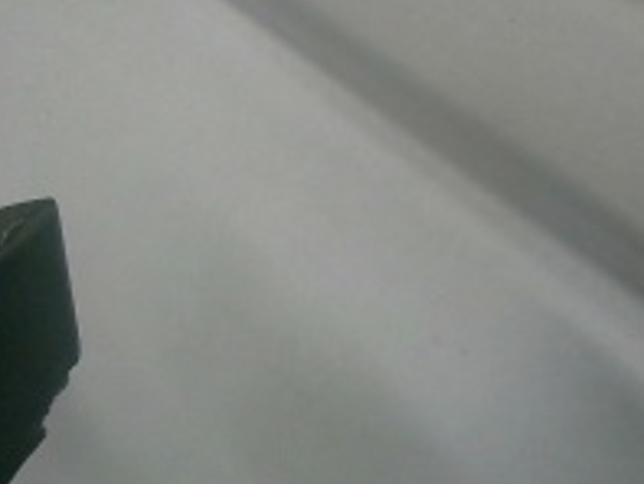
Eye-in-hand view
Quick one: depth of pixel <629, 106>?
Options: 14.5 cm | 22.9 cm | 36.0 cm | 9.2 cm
14.5 cm
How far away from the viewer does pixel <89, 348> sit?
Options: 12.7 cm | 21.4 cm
12.7 cm
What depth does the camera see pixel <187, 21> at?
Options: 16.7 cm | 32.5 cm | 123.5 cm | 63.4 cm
16.7 cm
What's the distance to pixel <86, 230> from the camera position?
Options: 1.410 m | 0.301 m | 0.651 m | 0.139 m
0.139 m
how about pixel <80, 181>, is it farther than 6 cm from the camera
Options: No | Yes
Yes
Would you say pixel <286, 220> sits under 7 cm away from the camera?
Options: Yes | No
No
